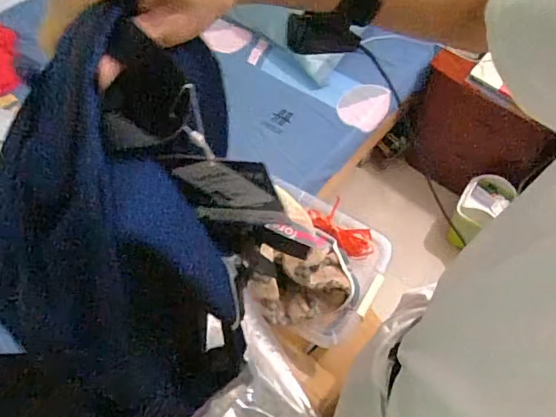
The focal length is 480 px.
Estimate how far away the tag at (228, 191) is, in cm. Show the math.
Endpoints: (172, 168), (284, 217)
Physical size: about 10.8 cm
Apparent size = sqrt((284 - 172)^2 + (217 - 168)^2) = 122 px
Distance from the camera = focal length * physical size / apparent size = 480 * 10.8 / 122 = 42.5 cm
